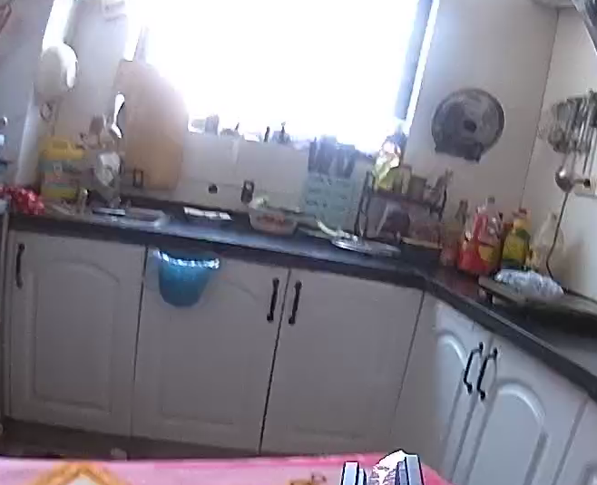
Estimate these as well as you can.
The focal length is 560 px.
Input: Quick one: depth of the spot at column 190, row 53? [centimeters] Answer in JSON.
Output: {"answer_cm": 211.7}
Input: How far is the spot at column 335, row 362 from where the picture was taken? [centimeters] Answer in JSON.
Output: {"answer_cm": 164.0}
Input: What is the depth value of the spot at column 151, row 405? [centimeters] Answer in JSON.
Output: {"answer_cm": 159.3}
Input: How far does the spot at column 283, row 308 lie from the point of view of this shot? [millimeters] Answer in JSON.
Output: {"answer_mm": 1602}
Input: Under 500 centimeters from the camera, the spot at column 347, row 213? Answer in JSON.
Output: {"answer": true}
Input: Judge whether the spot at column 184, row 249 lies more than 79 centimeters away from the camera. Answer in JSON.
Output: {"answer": true}
